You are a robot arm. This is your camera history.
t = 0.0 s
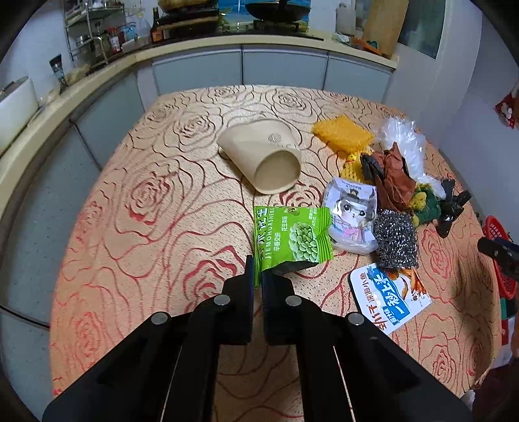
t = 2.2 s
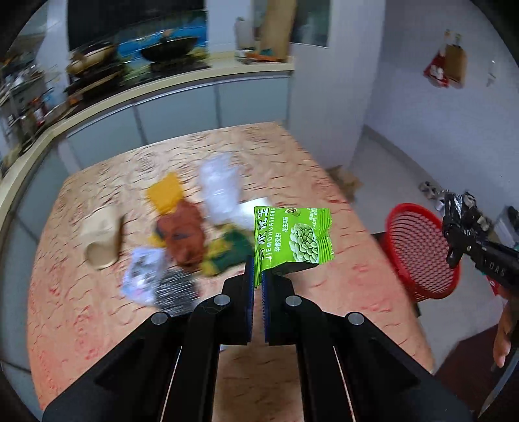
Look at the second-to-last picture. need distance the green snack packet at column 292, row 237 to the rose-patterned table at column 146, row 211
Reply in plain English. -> The green snack packet at column 292, row 237 and the rose-patterned table at column 146, row 211 are 16.4 cm apart.
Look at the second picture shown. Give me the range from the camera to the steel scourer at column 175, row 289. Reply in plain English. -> Seen from the camera, the steel scourer at column 175, row 289 lies at a depth of 18.8 cm.
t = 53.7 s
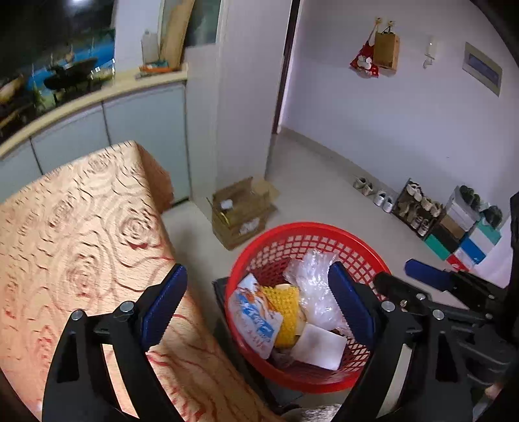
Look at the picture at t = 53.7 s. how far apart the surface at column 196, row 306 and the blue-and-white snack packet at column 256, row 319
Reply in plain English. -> The blue-and-white snack packet at column 256, row 319 lies at a distance from the surface at column 196, row 306 of about 5.9 cm.
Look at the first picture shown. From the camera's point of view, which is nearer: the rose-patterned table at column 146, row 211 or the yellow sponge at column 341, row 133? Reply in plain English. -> Comparing the rose-patterned table at column 146, row 211 and the yellow sponge at column 341, row 133, the smaller distance from the camera belongs to the rose-patterned table.
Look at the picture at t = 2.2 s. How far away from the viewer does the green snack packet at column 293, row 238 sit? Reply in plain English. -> The distance from the camera to the green snack packet at column 293, row 238 comes out to 11.6 cm.
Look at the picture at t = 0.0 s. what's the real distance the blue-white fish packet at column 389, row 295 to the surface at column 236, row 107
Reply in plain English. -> A straight line from the blue-white fish packet at column 389, row 295 to the surface at column 236, row 107 would be 35.9 cm long.
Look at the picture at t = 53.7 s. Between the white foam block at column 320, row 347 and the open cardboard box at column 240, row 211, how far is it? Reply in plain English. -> The distance separating the open cardboard box at column 240, row 211 and the white foam block at column 320, row 347 is roughly 75.3 cm.
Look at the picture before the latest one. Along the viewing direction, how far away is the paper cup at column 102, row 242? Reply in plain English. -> The paper cup at column 102, row 242 is at a depth of 20.5 cm.
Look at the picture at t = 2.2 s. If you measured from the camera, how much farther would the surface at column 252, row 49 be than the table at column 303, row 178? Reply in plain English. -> Relative to the camera, the surface at column 252, row 49 is deeper than the table at column 303, row 178 by 61.5 cm.
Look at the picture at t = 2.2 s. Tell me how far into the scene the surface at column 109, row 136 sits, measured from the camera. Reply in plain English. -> The estimated depth of the surface at column 109, row 136 from the camera is 63.6 cm.
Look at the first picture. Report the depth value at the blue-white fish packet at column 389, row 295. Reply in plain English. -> The estimated depth of the blue-white fish packet at column 389, row 295 from the camera is 14.1 cm.
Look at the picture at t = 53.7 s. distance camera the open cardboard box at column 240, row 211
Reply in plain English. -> Along the camera's viewing axis, the open cardboard box at column 240, row 211 is 90.6 cm out.
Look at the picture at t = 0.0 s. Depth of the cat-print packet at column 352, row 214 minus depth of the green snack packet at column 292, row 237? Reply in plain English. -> How much farther the cat-print packet at column 352, row 214 is than the green snack packet at column 292, row 237 from the camera: 5.3 cm.
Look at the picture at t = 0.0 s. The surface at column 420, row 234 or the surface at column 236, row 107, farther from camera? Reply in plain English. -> Between the surface at column 420, row 234 and the surface at column 236, row 107, the more distant from the lens is the surface at column 236, row 107.
